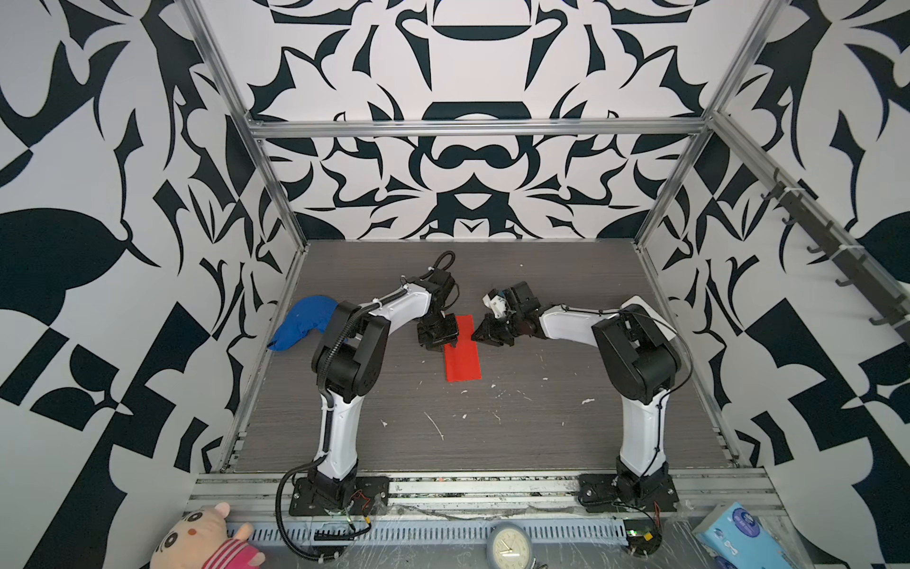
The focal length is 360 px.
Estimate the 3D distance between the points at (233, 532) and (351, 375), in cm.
48.9
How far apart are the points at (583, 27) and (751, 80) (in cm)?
41.4
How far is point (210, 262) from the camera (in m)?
0.830
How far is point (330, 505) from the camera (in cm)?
68.8
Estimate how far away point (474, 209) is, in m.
1.196
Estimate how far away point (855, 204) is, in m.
0.614
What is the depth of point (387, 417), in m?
0.863
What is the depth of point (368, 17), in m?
0.775
